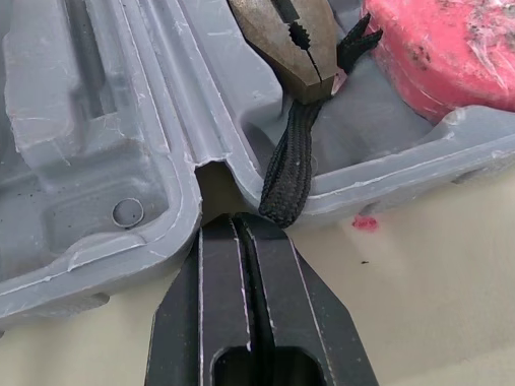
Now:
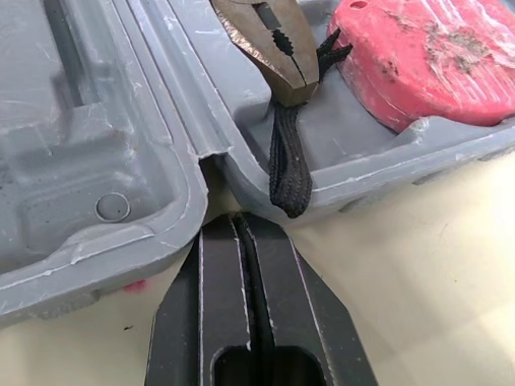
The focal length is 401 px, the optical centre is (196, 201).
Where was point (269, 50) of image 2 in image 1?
moved
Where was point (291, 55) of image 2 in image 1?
moved
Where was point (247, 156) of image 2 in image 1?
moved
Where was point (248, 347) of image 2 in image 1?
on the gripper
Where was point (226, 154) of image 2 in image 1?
moved
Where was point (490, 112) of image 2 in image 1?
out of view
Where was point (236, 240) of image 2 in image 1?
on the gripper
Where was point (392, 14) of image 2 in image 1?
moved
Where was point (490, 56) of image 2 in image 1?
out of view
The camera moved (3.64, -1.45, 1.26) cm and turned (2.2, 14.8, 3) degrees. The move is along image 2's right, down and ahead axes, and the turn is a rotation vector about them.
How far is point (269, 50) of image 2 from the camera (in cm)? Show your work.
Match in image 1: it moved, so can't triangulate
Depth by eye ≈ 10.9 cm
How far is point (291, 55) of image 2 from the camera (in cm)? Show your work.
Match in image 1: it moved, so can't triangulate
Depth by eye ≈ 10.9 cm
